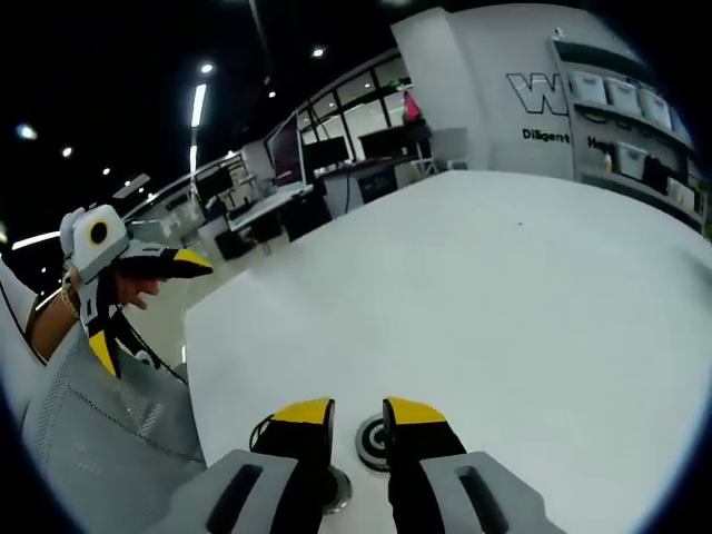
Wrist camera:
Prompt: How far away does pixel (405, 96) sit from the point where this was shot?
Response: 179 cm

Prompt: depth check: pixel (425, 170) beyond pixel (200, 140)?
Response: no

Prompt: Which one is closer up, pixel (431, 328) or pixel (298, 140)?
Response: pixel (431, 328)

